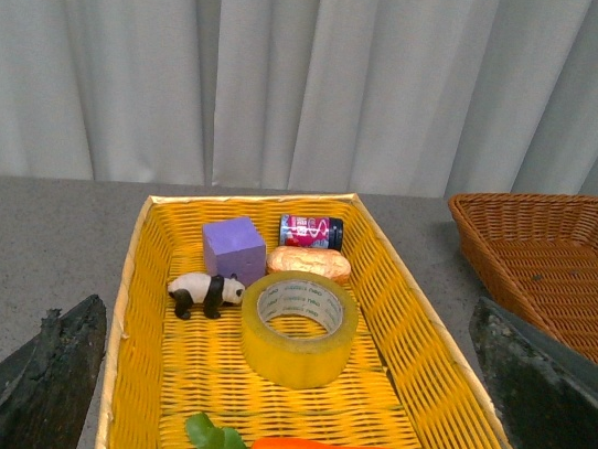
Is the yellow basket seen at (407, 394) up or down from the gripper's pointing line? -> down
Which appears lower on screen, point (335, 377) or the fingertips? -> Point (335, 377)
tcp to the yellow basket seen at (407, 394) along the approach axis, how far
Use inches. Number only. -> 7.4
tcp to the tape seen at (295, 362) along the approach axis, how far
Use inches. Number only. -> 7.6
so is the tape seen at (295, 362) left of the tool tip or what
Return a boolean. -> False
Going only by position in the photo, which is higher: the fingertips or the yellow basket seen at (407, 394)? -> The fingertips
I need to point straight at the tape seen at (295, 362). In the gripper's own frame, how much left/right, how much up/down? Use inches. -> right 1.3; down 8.8
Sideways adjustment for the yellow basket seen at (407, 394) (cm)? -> right 13.6
